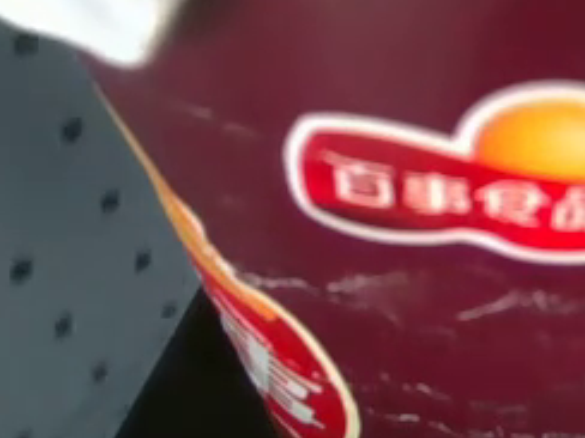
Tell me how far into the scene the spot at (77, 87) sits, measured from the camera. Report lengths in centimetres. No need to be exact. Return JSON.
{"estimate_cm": 17}
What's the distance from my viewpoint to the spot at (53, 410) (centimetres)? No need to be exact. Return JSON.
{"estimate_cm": 22}
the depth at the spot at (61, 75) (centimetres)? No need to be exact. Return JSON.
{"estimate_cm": 16}
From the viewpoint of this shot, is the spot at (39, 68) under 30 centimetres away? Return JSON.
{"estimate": true}
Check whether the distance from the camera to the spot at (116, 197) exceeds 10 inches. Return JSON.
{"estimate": false}
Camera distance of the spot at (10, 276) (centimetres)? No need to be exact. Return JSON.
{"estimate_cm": 18}
